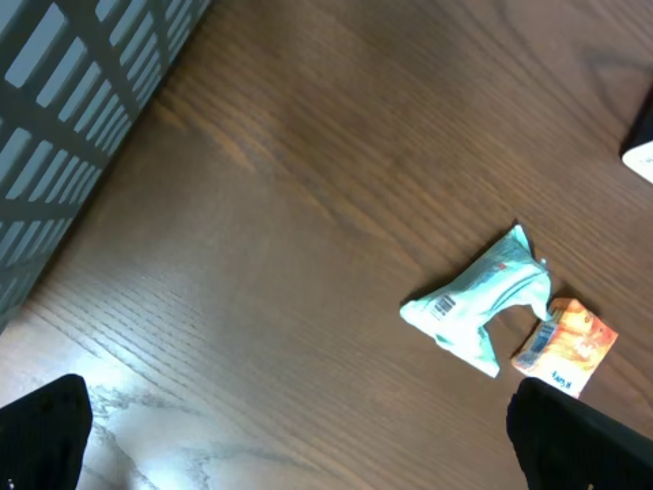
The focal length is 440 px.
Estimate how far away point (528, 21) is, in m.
0.39
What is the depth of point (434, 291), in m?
0.35
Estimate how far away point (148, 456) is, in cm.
33.8
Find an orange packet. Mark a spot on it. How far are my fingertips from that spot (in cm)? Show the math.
Where the fingertips would meet: pixel (292, 402), depth ≈ 9.5 cm
Orange packet: pixel (567, 346), depth ≈ 35.9 cm
Forward = object depth − fingertip depth = 35.9 − 9.5 = 26.4 cm
Right of the fingertips ≈ 22.3 cm
Down from the fingertips ≈ 4.9 cm
Straight-line distance = √(forward² + right² + down²) = √(26.4² + 22.3² + 4.9²) = 34.9 cm
